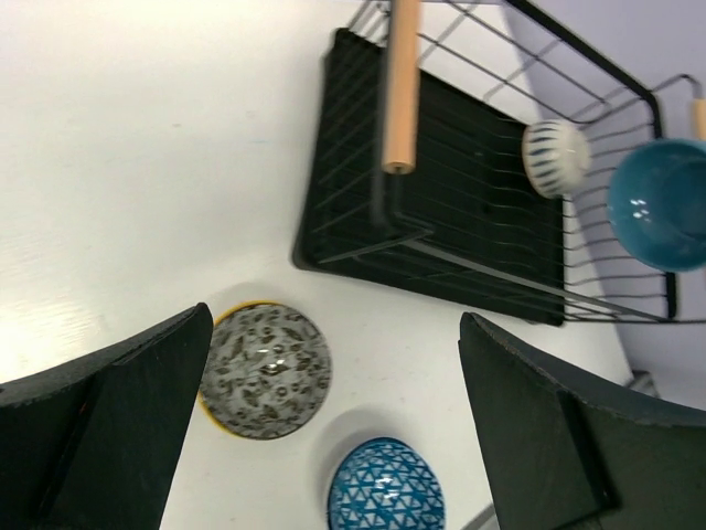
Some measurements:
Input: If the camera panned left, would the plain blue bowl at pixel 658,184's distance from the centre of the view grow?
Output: yes
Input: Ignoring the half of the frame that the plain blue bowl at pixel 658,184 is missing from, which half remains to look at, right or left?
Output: right
